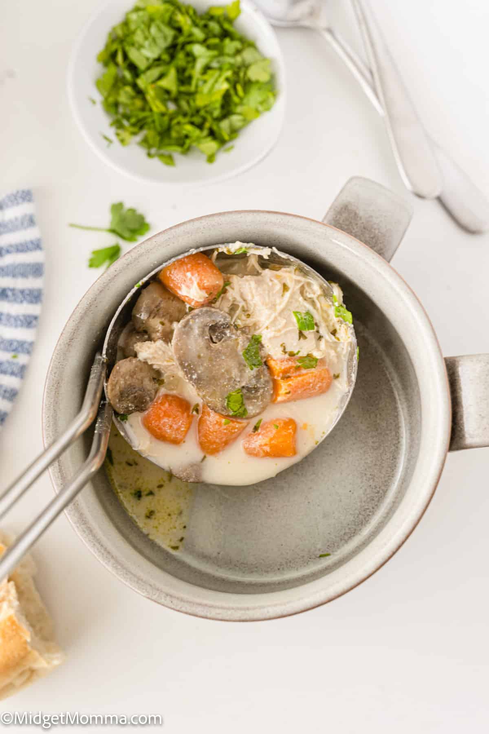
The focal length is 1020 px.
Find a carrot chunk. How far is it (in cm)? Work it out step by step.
Pixel: (193, 279)
Opposite edges: (160, 272), (222, 286)
Size in pixels = √((222 − 160)² + (286 − 272)²) = 64 px
Physical size ≈ 2.3 cm
Distance from the camera = focal length × physical size ÷ size in pixels = 1020 × 2.3 ÷ 64 = 36.7 cm
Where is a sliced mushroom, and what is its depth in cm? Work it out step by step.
Pixel: (219, 362)
Opposite edges: (185, 316), (259, 412)
Size in pixels = √((259 − 185)² + (412 − 316)²) = 121 px
Physical size ≈ 4.3 cm
Distance from the camera = focal length × physical size ÷ size in pixels = 1020 × 4.3 ÷ 121 = 36.2 cm
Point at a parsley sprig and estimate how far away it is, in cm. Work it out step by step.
Pixel: (122, 223)
Opposite edges: (69, 224), (149, 224)
Size in pixels = 149 − 69 = 80 px
Physical size ≈ 3.2 cm
Distance from the camera = focal length × physical size ÷ size in pixels = 1020 × 3.2 ÷ 80 = 40.8 cm
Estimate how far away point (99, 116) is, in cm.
42.0
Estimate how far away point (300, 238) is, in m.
0.35
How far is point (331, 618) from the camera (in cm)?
41.1
